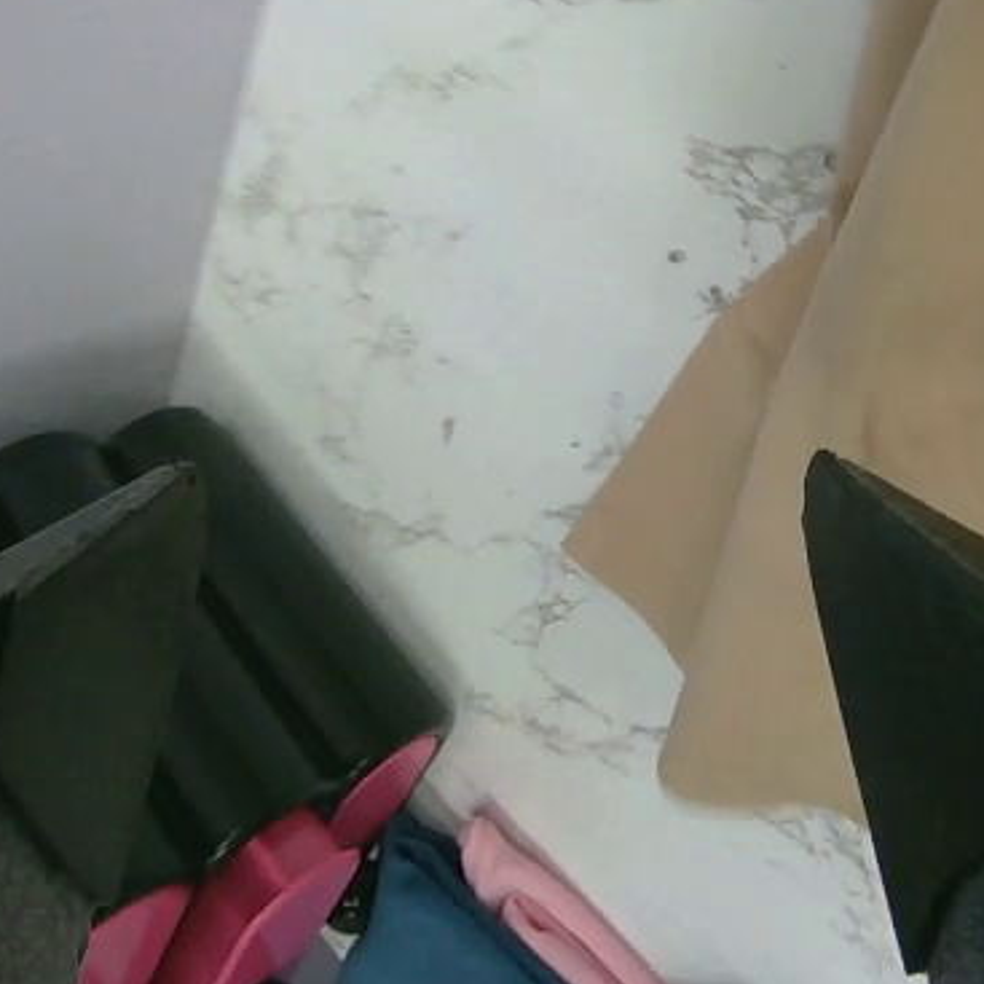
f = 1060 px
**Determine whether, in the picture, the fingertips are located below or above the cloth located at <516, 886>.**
above

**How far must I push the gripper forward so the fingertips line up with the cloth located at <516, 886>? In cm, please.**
1.9

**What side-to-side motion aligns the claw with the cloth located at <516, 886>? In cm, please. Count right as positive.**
+0.4

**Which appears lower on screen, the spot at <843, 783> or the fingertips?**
the spot at <843, 783>

